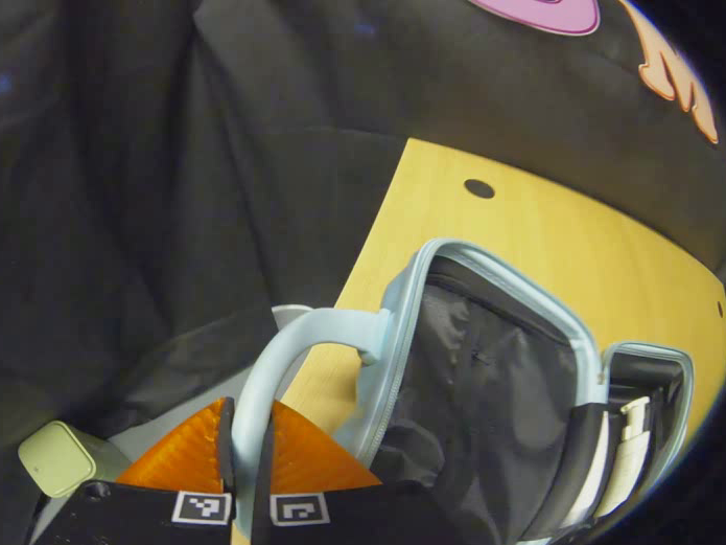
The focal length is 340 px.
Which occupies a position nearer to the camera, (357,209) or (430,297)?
(430,297)

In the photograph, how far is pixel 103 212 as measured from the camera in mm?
390

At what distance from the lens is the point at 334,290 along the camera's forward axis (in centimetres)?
104.4

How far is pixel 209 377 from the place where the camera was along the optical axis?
34.04 inches

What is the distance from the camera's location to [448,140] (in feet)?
1.987

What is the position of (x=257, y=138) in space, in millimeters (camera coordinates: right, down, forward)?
(-205, -324, 629)

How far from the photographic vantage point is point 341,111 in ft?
1.968

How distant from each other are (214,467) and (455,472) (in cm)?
20.0

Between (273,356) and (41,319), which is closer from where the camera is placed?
(273,356)

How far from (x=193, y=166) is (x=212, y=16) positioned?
0.356 m

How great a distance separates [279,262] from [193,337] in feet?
1.123

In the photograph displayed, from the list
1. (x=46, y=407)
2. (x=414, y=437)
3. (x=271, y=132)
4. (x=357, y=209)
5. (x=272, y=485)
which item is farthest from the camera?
(x=357, y=209)

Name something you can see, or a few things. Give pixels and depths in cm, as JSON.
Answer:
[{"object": "small pale-green box", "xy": [62, 455], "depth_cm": 35.6}]

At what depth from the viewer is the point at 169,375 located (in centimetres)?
74.8

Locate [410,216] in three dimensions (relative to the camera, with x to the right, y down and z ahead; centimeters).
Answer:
(6.8, -8.7, 45.8)

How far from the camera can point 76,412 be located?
44.4 centimetres

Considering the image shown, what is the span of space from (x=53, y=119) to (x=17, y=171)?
89 millimetres

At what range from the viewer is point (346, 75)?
1.745ft
